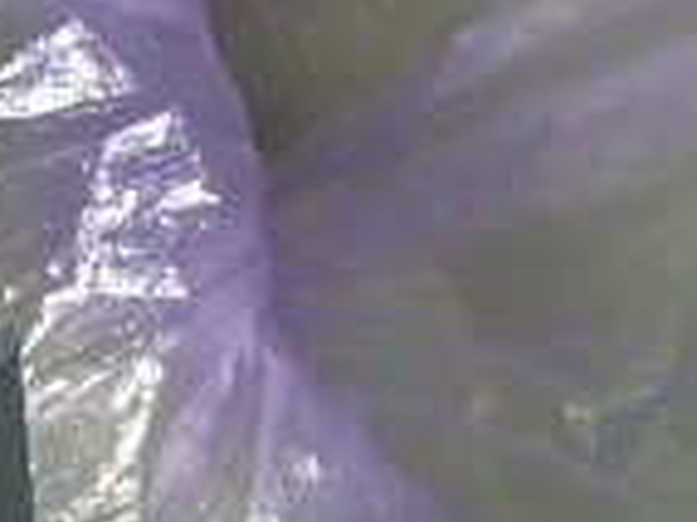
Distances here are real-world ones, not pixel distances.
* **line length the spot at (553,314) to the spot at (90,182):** 72 mm
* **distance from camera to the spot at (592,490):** 145 mm
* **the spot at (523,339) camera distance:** 166 mm
